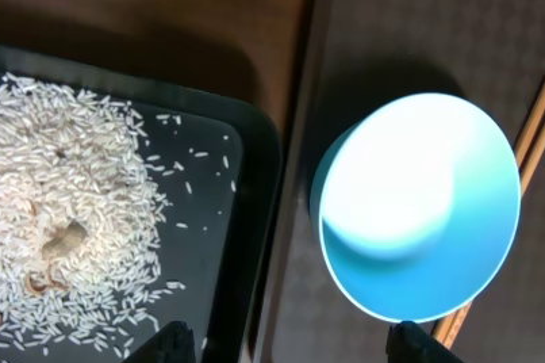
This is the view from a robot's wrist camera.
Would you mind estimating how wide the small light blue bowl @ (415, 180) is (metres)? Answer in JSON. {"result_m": 0.117}
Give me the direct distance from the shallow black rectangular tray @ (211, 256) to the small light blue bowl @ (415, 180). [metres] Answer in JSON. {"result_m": 0.129}
